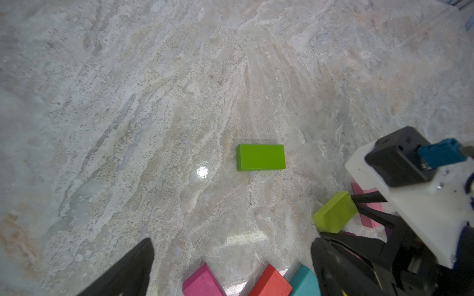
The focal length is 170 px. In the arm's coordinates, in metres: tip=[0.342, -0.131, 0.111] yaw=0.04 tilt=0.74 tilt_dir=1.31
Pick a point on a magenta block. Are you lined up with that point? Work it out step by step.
Magenta block: at (201, 285)
Where the gripper would land if lowered straight down: (210, 218)
Offset right in the image: about -0.009 m
Offset up in the image: about -0.056 m
Image right, in the arm's axes = (cos(yaw), sin(yaw)) = (cos(0.04), sin(0.04)) = (0.999, 0.040)
Image up, in the arm's axes = (-sin(yaw), cos(yaw)) = (-0.040, 0.999)
Move = offset right * image right + offset up * image up = -0.009 * (0.999, 0.040) + (-0.056) * (-0.040, 0.999) = (-0.007, -0.056) m
Goal = tip + move = (0.342, -0.131) + (-0.007, -0.056) = (0.335, -0.187) m
Distance to move = sqrt((-0.007)^2 + (-0.056)^2) = 0.056 m
Lined up (within 0.02 m)? 0.056 >= 0.02, so no
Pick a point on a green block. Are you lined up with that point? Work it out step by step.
Green block: at (259, 157)
Where the gripper would land if lowered straight down: (210, 218)
Offset right in the image: about 0.055 m
Offset up in the image: about 0.065 m
Image right, in the arm's axes = (cos(yaw), sin(yaw)) = (cos(0.04), sin(0.04)) = (0.999, 0.040)
Image up, in the arm's axes = (-sin(yaw), cos(yaw)) = (-0.040, 0.999)
Move = offset right * image right + offset up * image up = 0.055 * (0.999, 0.040) + 0.065 * (-0.040, 0.999) = (0.052, 0.067) m
Goal = tip + move = (0.342, -0.131) + (0.052, 0.067) = (0.394, -0.064) m
Distance to move = sqrt(0.052^2 + 0.067^2) = 0.085 m
Lined up (within 0.02 m)? 0.085 >= 0.02, so no
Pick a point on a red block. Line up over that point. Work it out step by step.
Red block: at (272, 285)
Where the gripper would land if lowered straight down: (210, 218)
Offset right in the image: about 0.066 m
Offset up in the image: about -0.066 m
Image right, in the arm's axes = (cos(yaw), sin(yaw)) = (cos(0.04), sin(0.04)) = (0.999, 0.040)
Image up, in the arm's axes = (-sin(yaw), cos(yaw)) = (-0.040, 0.999)
Move = offset right * image right + offset up * image up = 0.066 * (0.999, 0.040) + (-0.066) * (-0.040, 0.999) = (0.069, -0.063) m
Goal = tip + move = (0.342, -0.131) + (0.069, -0.063) = (0.411, -0.194) m
Distance to move = sqrt(0.069^2 + (-0.063)^2) = 0.093 m
Lined up to begin with (within 0.02 m)? 0.093 >= 0.02, so no
